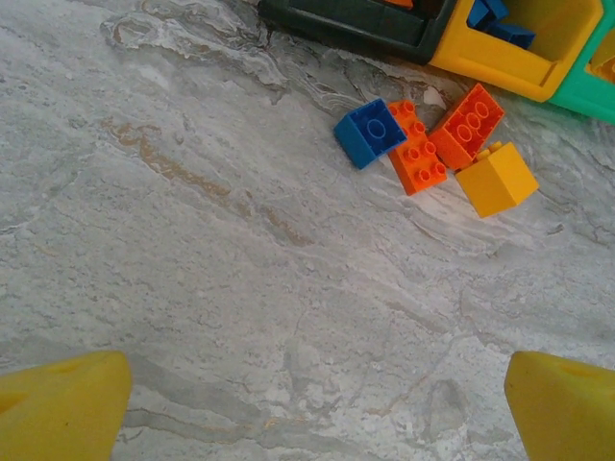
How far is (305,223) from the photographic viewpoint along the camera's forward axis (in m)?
0.218

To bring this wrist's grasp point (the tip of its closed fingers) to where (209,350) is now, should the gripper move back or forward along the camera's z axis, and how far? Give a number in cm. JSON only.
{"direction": "forward", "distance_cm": 8.7}

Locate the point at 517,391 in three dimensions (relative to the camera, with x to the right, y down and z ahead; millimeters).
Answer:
(49, 38, 89)

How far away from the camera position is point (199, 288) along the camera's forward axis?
0.607ft

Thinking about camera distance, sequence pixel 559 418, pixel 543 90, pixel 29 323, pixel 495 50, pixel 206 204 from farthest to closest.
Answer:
pixel 543 90 > pixel 495 50 > pixel 206 204 > pixel 29 323 > pixel 559 418

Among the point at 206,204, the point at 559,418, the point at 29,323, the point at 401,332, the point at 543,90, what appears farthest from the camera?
the point at 543,90

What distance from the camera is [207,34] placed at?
0.225m

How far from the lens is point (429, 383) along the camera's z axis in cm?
22.3

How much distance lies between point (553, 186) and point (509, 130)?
0.206 ft

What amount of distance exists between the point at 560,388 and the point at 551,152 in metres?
0.326

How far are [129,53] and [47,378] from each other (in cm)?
18.6

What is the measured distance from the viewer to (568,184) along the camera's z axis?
0.332 m

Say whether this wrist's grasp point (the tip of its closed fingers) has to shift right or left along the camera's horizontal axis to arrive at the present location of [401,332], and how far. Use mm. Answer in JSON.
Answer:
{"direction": "right", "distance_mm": 52}

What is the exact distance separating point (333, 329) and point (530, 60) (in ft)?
0.812

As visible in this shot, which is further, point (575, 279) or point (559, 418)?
point (575, 279)

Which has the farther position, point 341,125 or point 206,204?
point 341,125

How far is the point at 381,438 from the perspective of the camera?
202 mm

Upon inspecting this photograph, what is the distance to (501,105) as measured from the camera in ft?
1.062

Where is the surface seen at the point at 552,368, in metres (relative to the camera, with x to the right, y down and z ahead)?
(0.050, 0.029, 0.077)

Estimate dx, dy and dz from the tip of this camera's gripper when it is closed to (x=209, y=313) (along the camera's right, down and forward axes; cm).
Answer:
(-5.2, 0.5, 9.1)

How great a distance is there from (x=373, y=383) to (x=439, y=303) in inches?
2.72

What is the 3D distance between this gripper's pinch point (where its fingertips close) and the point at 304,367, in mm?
109

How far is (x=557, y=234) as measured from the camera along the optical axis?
308 millimetres

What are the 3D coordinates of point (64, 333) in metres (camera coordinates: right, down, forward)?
(-0.105, 0.044, 0.158)

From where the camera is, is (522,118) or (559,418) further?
(522,118)

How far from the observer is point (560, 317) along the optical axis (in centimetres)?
28.3

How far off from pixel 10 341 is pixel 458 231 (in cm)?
25.6
